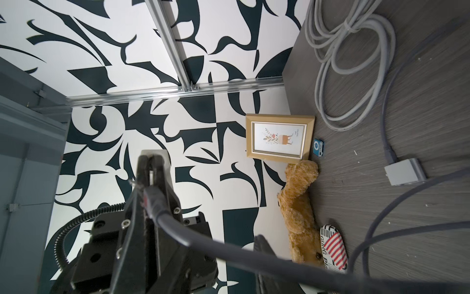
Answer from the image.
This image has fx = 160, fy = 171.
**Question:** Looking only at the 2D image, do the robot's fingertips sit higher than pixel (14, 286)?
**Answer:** Yes.

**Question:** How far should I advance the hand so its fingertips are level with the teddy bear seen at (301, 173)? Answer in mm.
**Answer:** 315mm.

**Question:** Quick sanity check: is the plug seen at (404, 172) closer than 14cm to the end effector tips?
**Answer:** No.

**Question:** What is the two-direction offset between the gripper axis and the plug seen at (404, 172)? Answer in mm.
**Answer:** 245mm to the right, then 41mm down.

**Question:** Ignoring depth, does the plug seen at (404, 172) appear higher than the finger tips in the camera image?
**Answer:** Yes.

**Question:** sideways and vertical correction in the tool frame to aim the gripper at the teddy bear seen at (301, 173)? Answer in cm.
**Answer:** 20.2cm to the right, then 17.0cm down.

